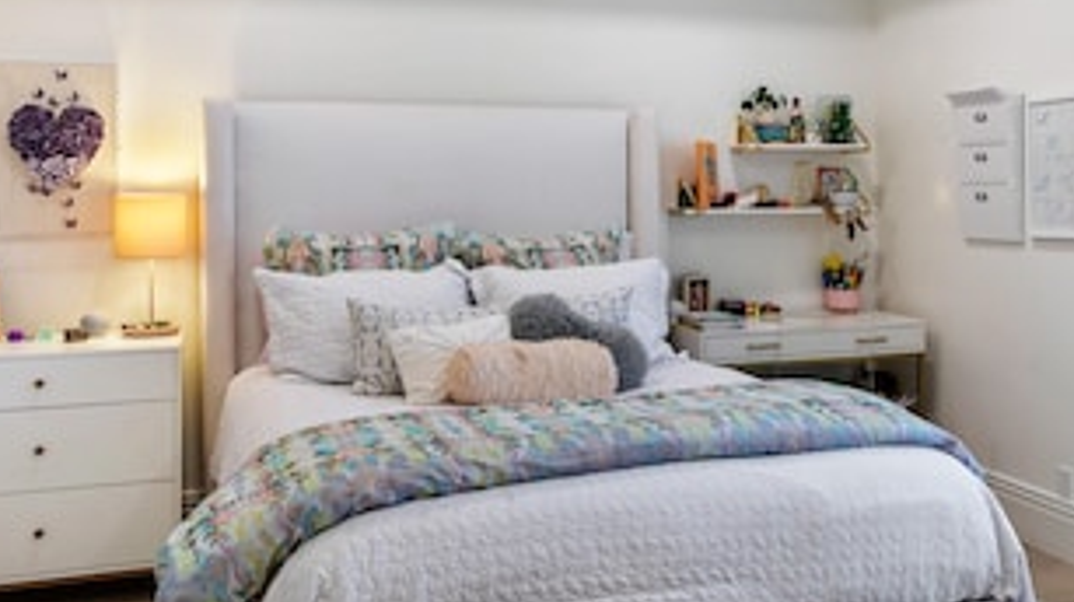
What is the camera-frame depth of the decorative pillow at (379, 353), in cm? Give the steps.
Opposite edges: (348, 314), (466, 314)
Physical size parallel to the image plane ≈ 35.9 cm
Size in pixels = 466 − 348 = 118 px
Focal length ≈ 1110 px
Distance = focal length × physical size / size in pixels = 1110 × 35.9 / 118 = 337.7 cm
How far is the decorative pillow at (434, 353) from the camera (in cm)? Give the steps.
Opposite edges: (392, 356), (509, 337)
Physical size parallel to the image plane ≈ 34.3 cm
Size in pixels = √((509 − 392)² + (356 − 337)²) = 119 px
Distance = focal length × physical size / size in pixels = 1110 × 34.3 / 119 = 319.9 cm
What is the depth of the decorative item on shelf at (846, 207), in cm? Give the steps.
Opposite edges: (815, 169), (871, 227)
Physical size parallel to the image plane ≈ 34.5 cm
Size in pixels = √((871 − 815)² + (227 − 169)²) = 81 px
Distance = focal length × physical size / size in pixels = 1110 × 34.5 / 81 = 472.8 cm
